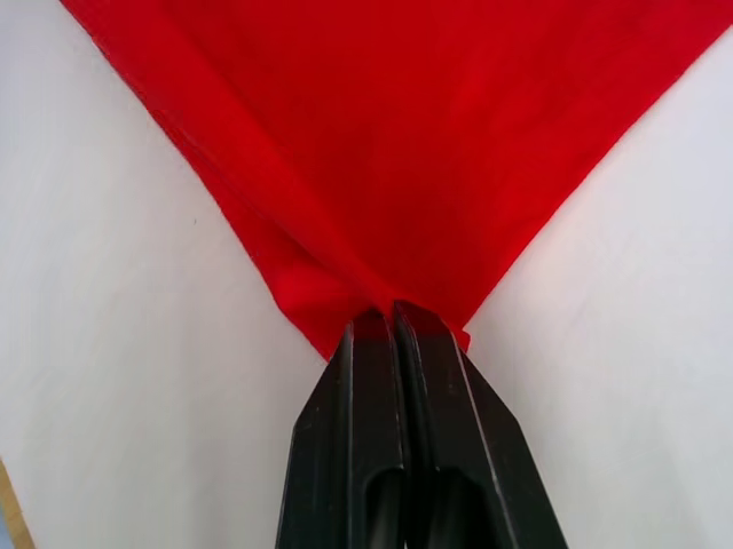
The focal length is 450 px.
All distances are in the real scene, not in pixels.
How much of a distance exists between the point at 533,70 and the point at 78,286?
0.569 feet

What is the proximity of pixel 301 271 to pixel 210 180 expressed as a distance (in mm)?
53

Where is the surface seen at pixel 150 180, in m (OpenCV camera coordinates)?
(-0.082, -0.034, 0.170)

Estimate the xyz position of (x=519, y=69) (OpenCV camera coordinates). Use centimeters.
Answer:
(4.3, -5.7, 12.6)

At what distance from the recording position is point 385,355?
0.231 feet

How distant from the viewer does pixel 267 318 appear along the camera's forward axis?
132 mm

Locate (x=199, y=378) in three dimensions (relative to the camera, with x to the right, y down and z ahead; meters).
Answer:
(-0.052, 0.033, 0.138)

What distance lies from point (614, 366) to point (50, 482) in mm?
173

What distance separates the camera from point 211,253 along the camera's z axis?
0.487 feet

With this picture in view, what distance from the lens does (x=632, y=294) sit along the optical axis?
10.4 centimetres

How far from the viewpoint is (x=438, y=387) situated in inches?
2.54

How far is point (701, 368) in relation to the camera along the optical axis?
0.315ft

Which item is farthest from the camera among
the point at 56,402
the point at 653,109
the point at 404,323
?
the point at 56,402

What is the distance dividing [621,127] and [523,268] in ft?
0.149

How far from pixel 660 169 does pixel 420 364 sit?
0.278ft

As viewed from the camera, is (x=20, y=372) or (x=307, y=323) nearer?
(x=307, y=323)

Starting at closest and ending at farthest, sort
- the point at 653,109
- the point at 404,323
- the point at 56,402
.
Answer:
the point at 404,323, the point at 653,109, the point at 56,402

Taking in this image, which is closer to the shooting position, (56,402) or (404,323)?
(404,323)

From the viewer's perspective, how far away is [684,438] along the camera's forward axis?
0.307 feet

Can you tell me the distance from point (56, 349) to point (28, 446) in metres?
0.033

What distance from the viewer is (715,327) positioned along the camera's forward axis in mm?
97

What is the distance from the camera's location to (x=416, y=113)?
0.129m
